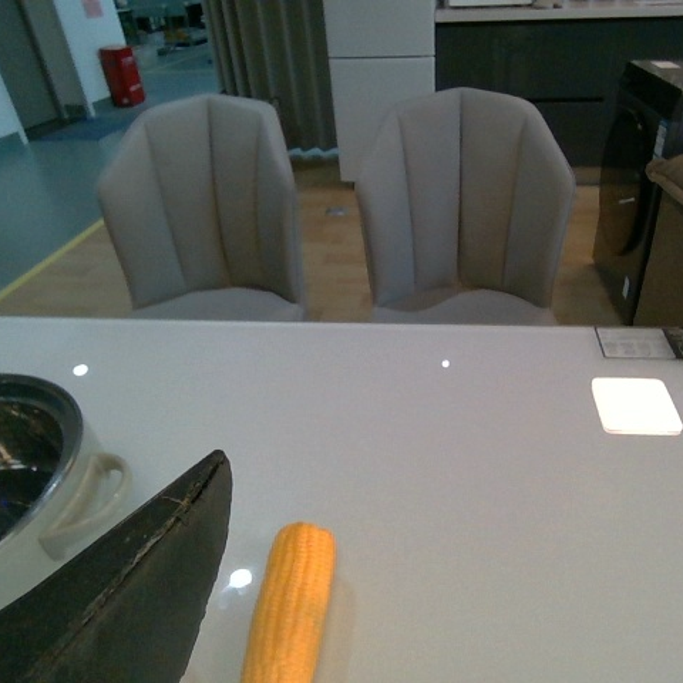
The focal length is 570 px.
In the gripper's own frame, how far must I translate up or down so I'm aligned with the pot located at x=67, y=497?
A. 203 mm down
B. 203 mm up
A
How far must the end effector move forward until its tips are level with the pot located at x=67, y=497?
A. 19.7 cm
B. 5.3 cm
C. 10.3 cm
A
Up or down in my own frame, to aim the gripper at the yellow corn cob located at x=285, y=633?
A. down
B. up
A
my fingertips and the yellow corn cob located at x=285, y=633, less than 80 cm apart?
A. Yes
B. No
A
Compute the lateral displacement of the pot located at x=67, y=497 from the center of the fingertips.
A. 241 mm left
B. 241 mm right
A
